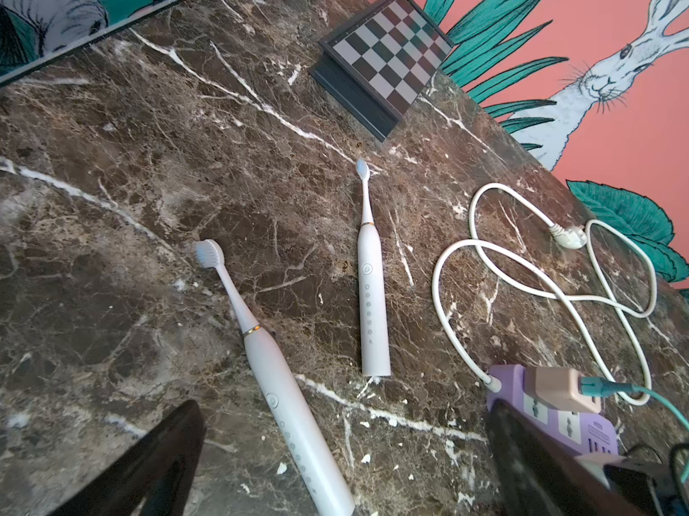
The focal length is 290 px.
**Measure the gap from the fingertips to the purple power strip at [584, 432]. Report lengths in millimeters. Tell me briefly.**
Roughly 354 millimetres.

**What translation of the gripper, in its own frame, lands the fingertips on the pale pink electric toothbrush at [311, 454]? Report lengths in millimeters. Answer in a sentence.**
Move the gripper 21 millimetres left, 118 millimetres down and 56 millimetres forward.

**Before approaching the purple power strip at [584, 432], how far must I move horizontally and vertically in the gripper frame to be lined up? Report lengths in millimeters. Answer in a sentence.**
Aligning the claw with the purple power strip at [584, 432] in the end effector's frame takes 254 millimetres right and 210 millimetres down.

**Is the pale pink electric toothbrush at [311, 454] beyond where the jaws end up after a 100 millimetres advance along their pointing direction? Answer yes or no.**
No.

